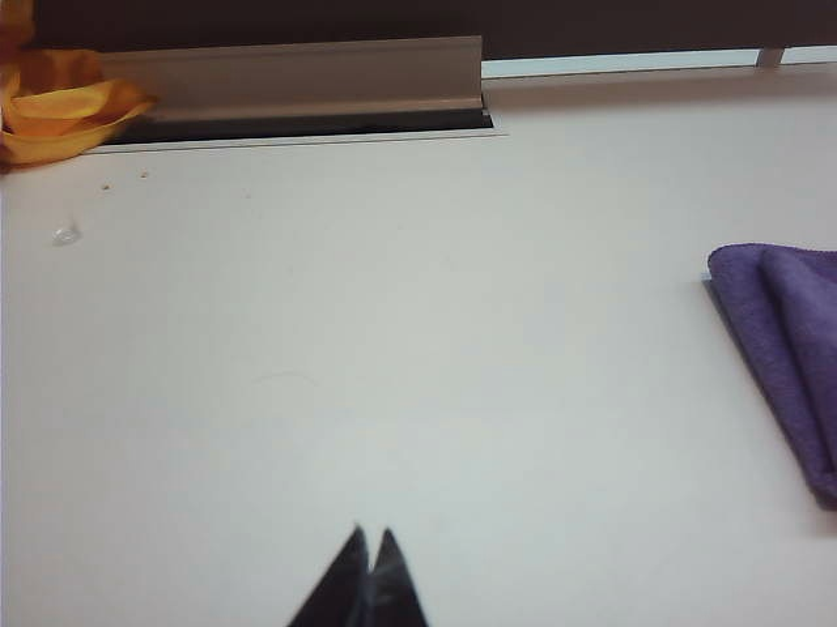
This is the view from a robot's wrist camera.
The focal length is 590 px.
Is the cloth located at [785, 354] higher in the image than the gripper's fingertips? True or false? True
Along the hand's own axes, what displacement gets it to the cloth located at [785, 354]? Right: 0.169 meters, down: 0.068 meters and forward: 0.166 meters
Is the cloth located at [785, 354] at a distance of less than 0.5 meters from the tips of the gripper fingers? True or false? True
